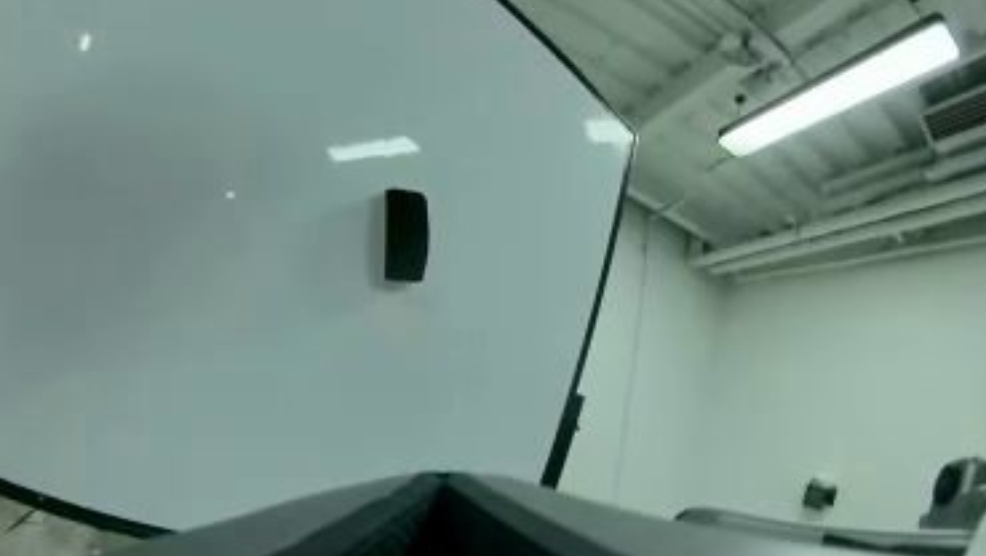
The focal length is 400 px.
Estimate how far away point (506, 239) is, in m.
0.572
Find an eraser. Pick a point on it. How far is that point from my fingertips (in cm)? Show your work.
Where the fingertips would meet: at (475, 470), depth ≈ 11.0 cm
Eraser: at (404, 236), depth ≈ 45.4 cm
Ahead = object depth - fingertip depth = 45.4 - 11.0 = 34.4 cm
Right of the fingertips ≈ -5.7 cm
Down from the fingertips ≈ -10.9 cm
Distance = √(ahead² + right² + down²) = √(34.4² + (-5.7)² + (-10.9)²) = 36.5 cm
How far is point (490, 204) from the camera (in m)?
0.556
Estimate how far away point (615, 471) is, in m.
2.393
